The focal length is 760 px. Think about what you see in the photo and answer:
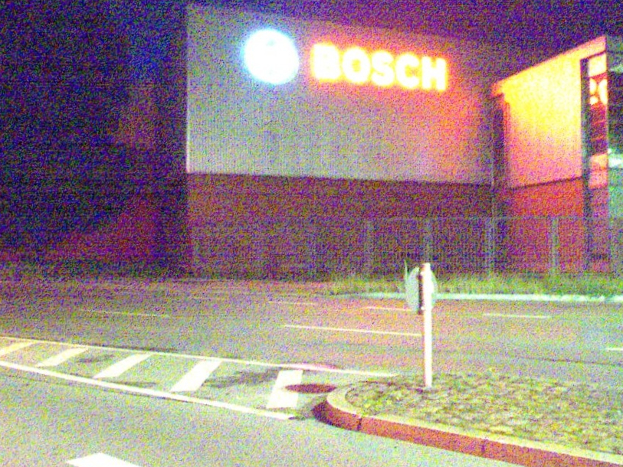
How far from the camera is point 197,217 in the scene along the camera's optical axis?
34.9m

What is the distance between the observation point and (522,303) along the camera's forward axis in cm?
1804

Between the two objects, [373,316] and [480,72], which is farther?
[480,72]

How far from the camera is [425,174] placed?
37765mm

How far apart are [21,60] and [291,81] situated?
13169 millimetres

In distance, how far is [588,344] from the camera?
10.1 metres

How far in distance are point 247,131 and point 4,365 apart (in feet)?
85.5

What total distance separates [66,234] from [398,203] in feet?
71.5

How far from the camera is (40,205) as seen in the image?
4022 centimetres

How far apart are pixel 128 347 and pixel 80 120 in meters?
30.8

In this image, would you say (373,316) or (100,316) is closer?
(373,316)

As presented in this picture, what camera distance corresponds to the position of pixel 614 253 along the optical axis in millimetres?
28009

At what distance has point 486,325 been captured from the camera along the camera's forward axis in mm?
12965

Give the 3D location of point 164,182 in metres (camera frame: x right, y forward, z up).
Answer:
(-7.69, 43.35, 2.67)

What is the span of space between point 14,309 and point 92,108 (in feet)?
77.3

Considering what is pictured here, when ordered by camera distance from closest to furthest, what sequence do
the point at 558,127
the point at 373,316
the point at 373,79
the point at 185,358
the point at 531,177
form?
the point at 185,358 → the point at 373,316 → the point at 558,127 → the point at 531,177 → the point at 373,79

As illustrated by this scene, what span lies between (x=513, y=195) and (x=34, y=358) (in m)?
29.1

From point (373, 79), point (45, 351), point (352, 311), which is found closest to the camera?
point (45, 351)

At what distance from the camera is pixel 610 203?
96.6 ft

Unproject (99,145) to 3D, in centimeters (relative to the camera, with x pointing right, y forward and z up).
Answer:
(-1088, 4304, 452)

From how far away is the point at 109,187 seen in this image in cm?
4078

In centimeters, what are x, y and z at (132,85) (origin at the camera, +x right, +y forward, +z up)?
(-1075, 5001, 892)
